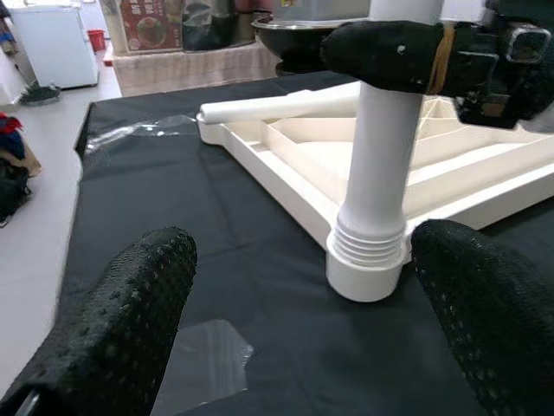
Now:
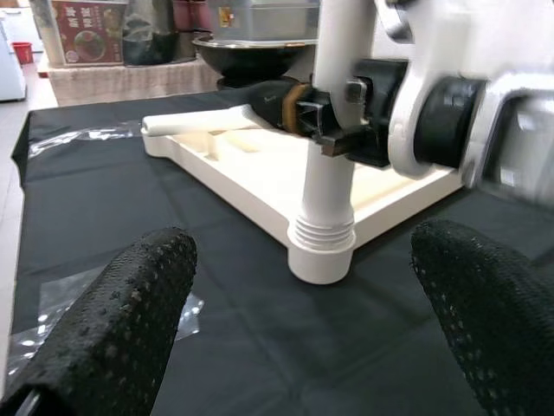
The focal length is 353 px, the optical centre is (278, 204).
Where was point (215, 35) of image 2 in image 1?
[275, 15]
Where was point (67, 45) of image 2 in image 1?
[130, 32]
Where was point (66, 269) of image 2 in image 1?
hidden
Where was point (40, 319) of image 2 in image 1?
hidden
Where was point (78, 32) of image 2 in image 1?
[140, 19]
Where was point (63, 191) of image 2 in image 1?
[115, 192]
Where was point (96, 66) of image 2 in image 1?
[157, 52]
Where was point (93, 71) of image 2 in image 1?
[153, 58]
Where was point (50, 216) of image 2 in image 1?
[100, 220]
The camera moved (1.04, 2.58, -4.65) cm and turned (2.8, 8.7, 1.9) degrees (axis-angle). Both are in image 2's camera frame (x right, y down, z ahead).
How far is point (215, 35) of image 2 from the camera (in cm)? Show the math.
Match in image 1: (275, 15)
Lens distortion: small
Corrected for the turn = (275, 15) rotated by (-2.8, -8.7, -1.9) degrees = (216, 35)
Disparity in x = 216 − 215 = 1 px, too small to triangulate
Estimated depth ≈ 103.2 cm
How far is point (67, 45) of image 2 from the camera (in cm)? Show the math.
Match in image 1: (130, 32)
Lens distortion: small
Corrected for the turn = (130, 32) rotated by (-2.8, -8.7, -1.9) degrees = (61, 46)
Disparity in x = 61 − 67 = -6 px, too small to triangulate
Estimated depth ≈ 100.8 cm
